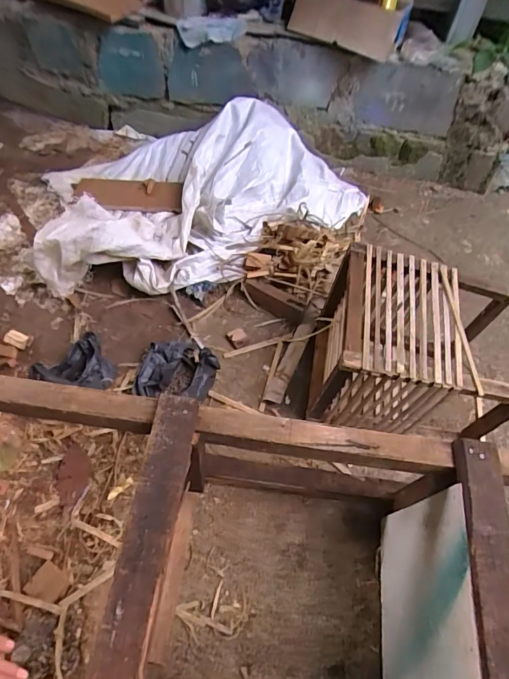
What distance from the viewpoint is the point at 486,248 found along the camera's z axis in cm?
141.3

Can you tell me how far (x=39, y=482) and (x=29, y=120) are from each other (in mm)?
1386

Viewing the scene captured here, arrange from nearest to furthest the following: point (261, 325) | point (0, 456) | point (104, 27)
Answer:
point (0, 456) < point (261, 325) < point (104, 27)

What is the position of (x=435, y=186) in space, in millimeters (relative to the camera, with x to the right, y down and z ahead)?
(680, -572, 1588)

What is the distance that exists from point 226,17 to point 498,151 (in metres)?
1.03

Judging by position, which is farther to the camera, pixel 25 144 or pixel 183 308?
pixel 25 144

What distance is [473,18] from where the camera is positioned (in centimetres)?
152.4

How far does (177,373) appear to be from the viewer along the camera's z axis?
1047 millimetres

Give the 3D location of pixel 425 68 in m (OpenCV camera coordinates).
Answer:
(0.552, -0.876, 1.368)

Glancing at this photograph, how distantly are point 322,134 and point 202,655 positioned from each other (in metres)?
1.56

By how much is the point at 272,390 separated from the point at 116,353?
409 millimetres

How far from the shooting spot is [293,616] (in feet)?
2.59

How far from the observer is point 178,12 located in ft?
4.55

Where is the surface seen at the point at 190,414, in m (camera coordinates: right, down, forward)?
(-0.093, 0.108, 0.613)

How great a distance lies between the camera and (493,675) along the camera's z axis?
46.9 cm

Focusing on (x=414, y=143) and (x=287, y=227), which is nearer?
(x=287, y=227)

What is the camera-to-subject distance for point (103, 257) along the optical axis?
3.556ft

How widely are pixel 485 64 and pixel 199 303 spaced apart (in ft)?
4.11

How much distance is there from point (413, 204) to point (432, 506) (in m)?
1.20

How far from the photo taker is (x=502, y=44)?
1.36 m

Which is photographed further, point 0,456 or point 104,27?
point 104,27

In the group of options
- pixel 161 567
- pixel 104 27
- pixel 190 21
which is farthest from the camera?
pixel 190 21

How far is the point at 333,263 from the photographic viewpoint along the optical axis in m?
1.27
